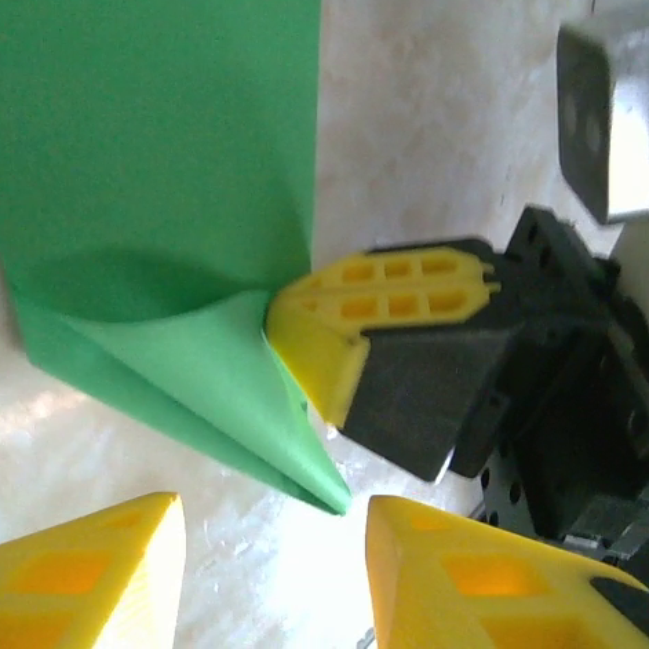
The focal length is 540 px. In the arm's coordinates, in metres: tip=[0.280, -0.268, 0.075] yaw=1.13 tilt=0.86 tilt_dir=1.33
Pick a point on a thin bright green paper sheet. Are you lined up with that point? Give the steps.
Thin bright green paper sheet: at (143, 117)
Going straight down, the gripper lands at: (88, 412)
Error right in the image ≈ 0.021 m
Error up in the image ≈ 0.068 m
Image right, in the arm's axes = (cos(yaw), sin(yaw)) = (cos(1.13), sin(1.13)) = (0.427, 0.904)
Image up, in the arm's axes = (-sin(yaw), cos(yaw)) = (-0.904, 0.427)
Move = error right * image right + error up * image up = 0.021 * (0.427, 0.904) + 0.068 * (-0.904, 0.427) = (-0.053, 0.048) m
New position = tip + move = (0.280, -0.268) + (-0.053, 0.048) = (0.227, -0.220) m
Distance to move = sqrt((-0.053)^2 + 0.048^2) = 0.072 m
Lined up (within 0.02 m)? 0.072 >= 0.02, so no
